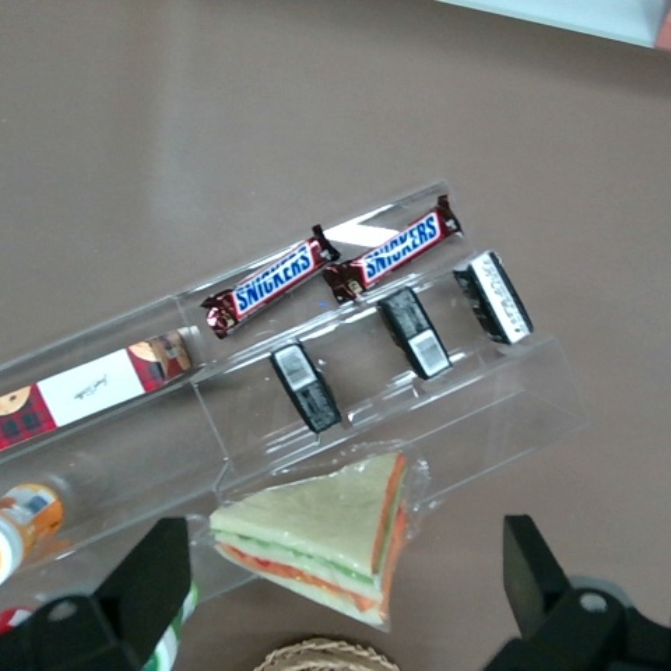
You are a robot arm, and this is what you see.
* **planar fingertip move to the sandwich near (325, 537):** 2.8 centimeters to the left, then 9.3 centimeters down
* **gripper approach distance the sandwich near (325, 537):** 16.7 centimeters
